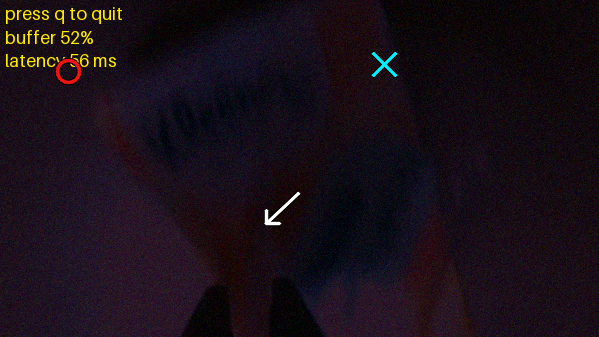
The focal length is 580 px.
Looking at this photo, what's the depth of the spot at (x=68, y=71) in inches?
roughly 4.7 in
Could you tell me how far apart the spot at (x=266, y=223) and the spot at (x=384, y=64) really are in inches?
roughly 1.5 in
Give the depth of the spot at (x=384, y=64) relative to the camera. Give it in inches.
roughly 4.4 in
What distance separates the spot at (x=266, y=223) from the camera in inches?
roughly 3.9 in
